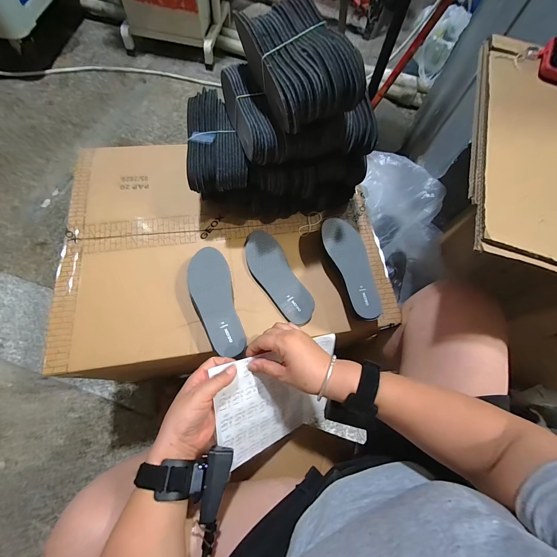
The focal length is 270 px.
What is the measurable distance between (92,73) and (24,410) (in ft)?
4.53

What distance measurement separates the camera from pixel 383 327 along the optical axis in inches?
19.55

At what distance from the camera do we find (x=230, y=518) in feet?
1.10

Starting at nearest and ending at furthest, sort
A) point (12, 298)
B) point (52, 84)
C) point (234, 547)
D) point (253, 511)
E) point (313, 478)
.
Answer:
point (234, 547), point (253, 511), point (313, 478), point (12, 298), point (52, 84)

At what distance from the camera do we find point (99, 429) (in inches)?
26.74

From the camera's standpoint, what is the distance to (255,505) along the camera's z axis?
359 mm

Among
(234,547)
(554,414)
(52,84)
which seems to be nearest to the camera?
(234,547)

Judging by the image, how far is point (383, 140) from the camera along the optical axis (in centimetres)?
117.9

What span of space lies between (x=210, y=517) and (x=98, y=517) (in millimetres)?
116

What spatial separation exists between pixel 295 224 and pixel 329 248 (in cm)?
11.2

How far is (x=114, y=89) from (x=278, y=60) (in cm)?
124.3

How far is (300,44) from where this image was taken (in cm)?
34.7

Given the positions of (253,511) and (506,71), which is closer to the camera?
(253,511)

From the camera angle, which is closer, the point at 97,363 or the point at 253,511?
the point at 253,511

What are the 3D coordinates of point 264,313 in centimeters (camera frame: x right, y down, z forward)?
(-2.4, 6.3, 48.3)

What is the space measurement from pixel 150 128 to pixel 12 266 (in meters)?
0.71

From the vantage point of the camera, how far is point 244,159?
426 mm

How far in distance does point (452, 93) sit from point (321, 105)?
0.84m

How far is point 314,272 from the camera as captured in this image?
0.52 m

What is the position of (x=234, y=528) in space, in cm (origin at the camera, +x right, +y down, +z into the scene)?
(-5.4, 30.5, 32.8)

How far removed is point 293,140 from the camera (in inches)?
15.39

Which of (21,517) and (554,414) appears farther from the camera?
(554,414)

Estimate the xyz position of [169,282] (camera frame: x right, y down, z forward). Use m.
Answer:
(-0.201, 0.007, 0.495)
